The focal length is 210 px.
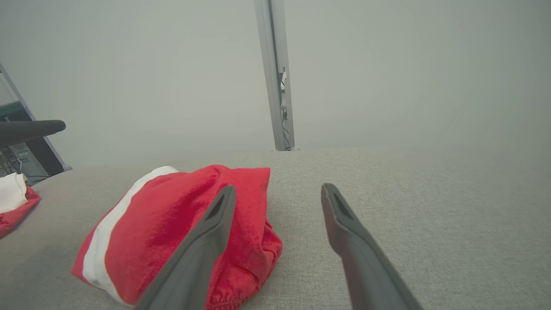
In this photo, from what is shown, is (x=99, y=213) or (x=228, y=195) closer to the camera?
(x=228, y=195)

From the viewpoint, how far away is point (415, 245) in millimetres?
211

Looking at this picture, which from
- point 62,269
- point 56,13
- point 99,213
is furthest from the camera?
point 56,13

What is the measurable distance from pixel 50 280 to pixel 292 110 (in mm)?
643

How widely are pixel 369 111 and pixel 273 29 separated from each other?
0.37 meters

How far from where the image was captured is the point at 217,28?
58.8 cm

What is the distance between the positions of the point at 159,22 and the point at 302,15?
16.00 inches

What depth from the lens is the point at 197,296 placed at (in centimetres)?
6.4

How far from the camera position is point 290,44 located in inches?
23.28

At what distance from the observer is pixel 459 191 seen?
274mm

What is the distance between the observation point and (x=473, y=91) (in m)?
0.58

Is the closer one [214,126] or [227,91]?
[227,91]

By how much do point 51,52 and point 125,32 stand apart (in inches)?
12.17

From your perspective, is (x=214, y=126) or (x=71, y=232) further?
(x=214, y=126)

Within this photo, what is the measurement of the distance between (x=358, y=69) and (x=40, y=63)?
1060mm

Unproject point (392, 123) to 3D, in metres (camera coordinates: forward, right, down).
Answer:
(0.665, 0.365, -0.151)

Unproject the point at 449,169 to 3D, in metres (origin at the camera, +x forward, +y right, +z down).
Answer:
(0.319, 0.265, -0.003)

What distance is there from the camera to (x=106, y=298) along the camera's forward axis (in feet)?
0.65

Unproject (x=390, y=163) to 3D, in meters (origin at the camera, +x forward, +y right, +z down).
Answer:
(0.353, 0.190, -0.014)

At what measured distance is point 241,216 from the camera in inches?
6.06

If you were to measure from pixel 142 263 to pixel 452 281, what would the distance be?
0.827 feet

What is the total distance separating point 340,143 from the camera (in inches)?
28.28

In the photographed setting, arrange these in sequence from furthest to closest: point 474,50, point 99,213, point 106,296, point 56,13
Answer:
1. point 56,13
2. point 474,50
3. point 99,213
4. point 106,296
